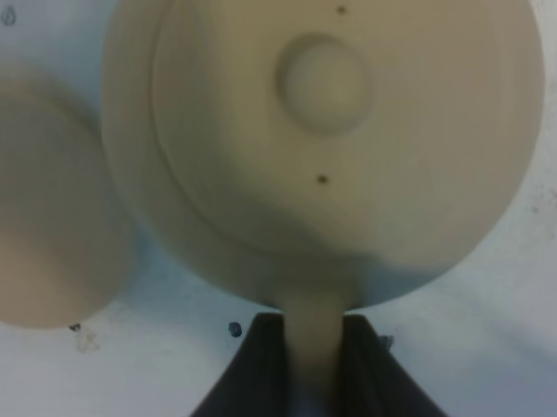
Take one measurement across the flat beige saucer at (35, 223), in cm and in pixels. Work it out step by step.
Physical size ≈ 9.7 cm
Edge pixels: (54, 102), (54, 325)
Size in the image = 325 - 102 = 223 px
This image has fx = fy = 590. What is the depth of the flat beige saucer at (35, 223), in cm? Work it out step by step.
Depth = focal length · physical size / size in the image = 590 · 9.7 / 223 = 25.7 cm
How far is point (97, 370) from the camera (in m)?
0.285
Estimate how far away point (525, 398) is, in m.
0.252
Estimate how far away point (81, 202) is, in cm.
23.8
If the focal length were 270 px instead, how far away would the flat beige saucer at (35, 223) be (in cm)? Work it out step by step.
Depth = focal length · physical size / size in the image = 270 · 9.7 / 223 = 11.7 cm
